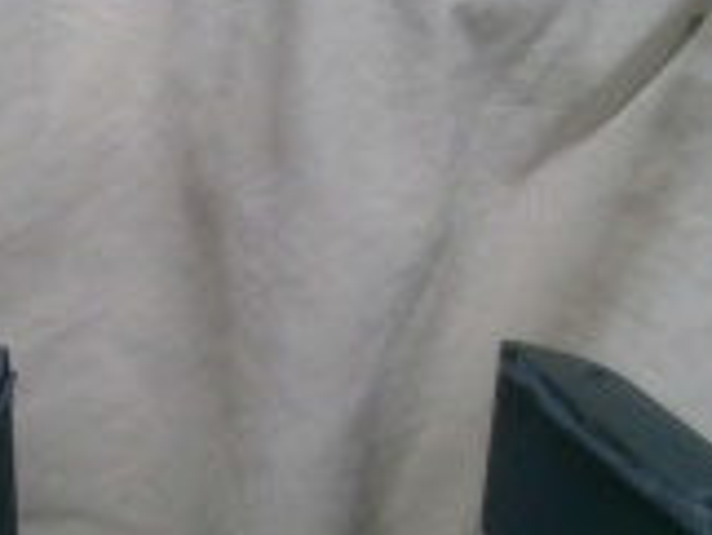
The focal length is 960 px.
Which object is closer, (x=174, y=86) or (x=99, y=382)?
(x=99, y=382)

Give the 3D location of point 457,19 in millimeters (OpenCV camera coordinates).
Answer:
(16, -43, 179)

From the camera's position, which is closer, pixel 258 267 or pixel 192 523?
pixel 192 523

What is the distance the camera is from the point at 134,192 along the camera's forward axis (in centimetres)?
15.1

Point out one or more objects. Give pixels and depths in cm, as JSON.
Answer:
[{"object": "cloth", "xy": [236, 276], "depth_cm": 14.5}]

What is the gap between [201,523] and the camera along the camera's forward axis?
0.377ft

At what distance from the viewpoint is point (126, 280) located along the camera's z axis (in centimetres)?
14.2

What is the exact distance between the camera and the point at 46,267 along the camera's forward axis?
0.454 feet

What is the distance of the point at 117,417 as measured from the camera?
4.92 inches

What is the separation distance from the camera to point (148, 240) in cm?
14.7

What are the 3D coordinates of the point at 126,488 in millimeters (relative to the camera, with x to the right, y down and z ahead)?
(-29, 28, 117)

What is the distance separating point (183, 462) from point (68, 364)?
0.075 feet

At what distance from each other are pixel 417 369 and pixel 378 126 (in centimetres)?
4.4

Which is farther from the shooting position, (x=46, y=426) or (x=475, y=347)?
(x=475, y=347)

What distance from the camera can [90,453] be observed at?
0.393ft

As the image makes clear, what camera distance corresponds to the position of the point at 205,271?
147 millimetres

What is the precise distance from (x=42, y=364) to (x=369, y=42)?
0.081 meters

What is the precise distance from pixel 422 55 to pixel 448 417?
6.9 cm
